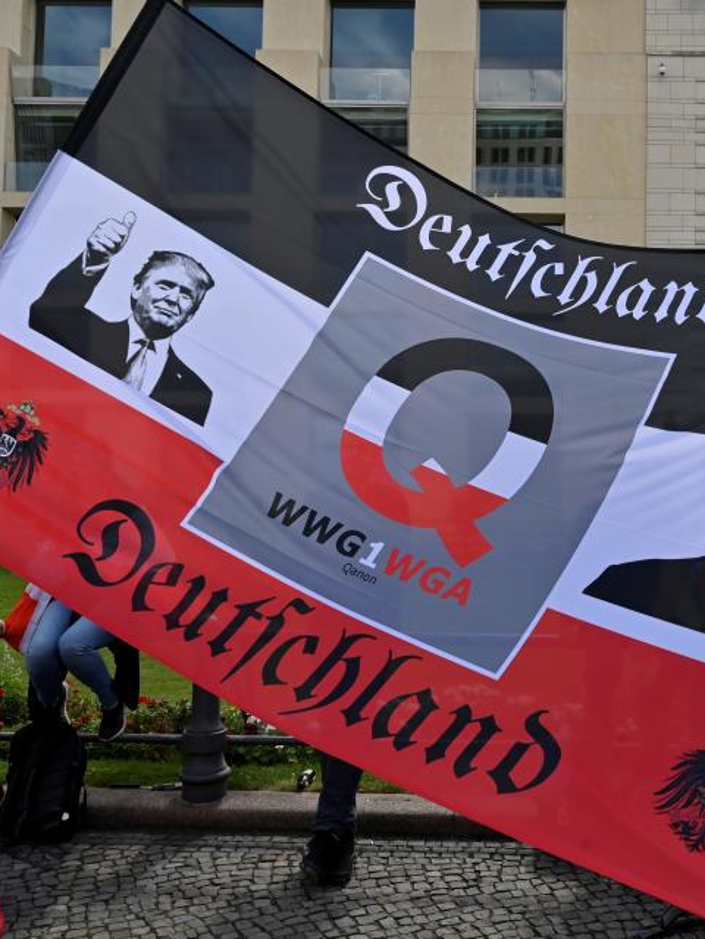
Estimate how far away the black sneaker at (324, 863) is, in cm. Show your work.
Edge pixels: (327, 832), (327, 889)
Real size parallel to the image plane: about 25.4 cm
Size in the image = 889 - 832 = 57 px
Focal length: about 950 px
Distance = focal length * real size / size in the image = 950 * 25.4 / 57 = 423.3 cm
